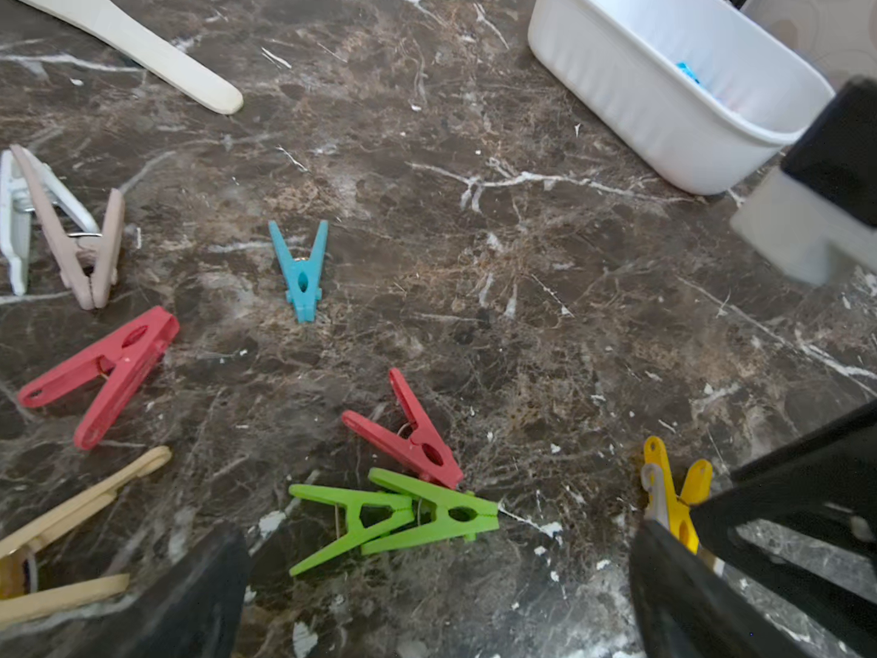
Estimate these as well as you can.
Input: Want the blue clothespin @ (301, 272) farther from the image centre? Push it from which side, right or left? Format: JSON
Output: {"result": "right"}
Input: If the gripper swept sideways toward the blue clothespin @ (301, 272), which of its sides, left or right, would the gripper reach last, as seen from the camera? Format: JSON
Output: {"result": "left"}
